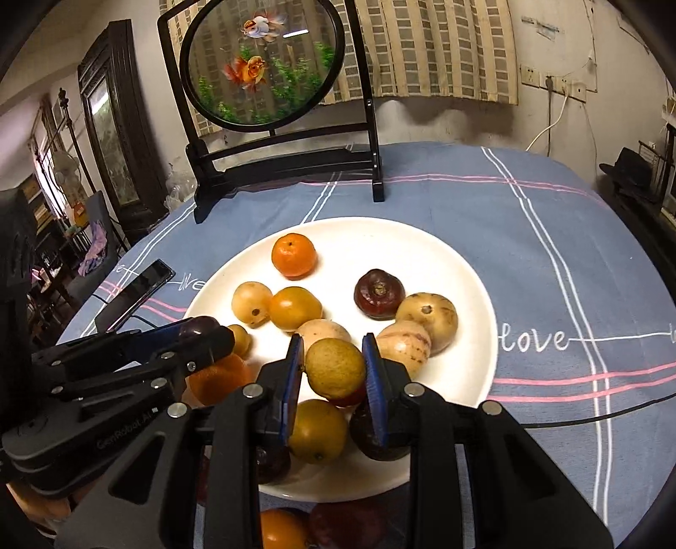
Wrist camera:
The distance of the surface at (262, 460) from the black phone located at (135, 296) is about 32.3 centimetres.
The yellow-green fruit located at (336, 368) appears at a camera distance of 9.6 centimetres.
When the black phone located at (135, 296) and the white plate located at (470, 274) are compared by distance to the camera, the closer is the white plate.
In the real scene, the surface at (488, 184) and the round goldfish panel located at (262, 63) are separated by 40.5 centimetres, point to point.
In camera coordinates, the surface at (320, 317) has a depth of 20.4 centimetres.
